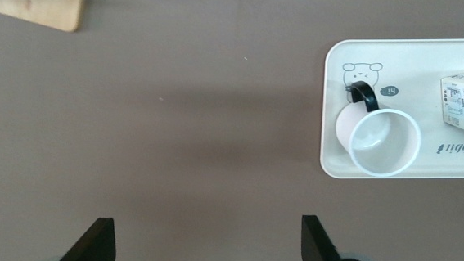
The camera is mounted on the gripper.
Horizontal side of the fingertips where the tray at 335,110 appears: right
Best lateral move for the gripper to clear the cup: left.
